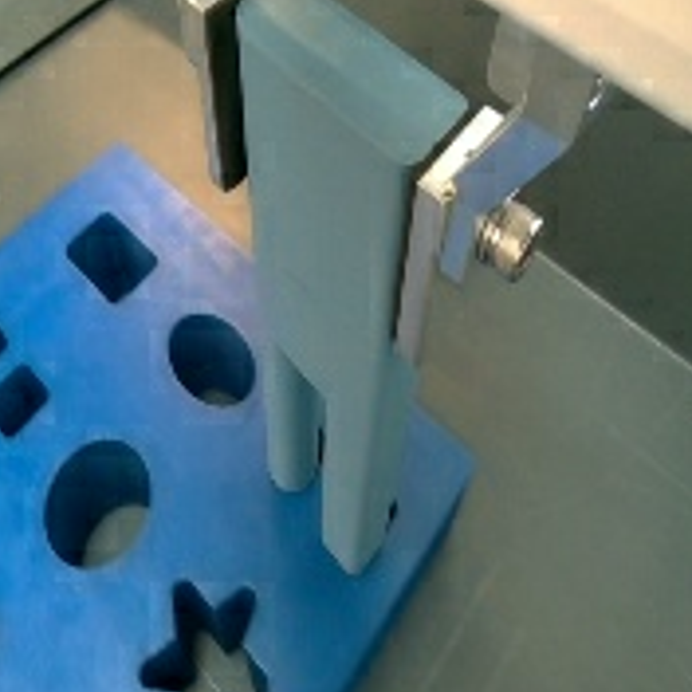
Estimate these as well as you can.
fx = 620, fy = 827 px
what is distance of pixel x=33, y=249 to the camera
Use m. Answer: 0.294 m
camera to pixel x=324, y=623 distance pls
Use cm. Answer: 22.3 cm
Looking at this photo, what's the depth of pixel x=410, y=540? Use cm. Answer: 24.0 cm
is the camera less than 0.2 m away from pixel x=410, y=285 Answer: yes
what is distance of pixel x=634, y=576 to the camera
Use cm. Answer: 29.1 cm
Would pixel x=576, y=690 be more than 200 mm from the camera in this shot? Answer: yes
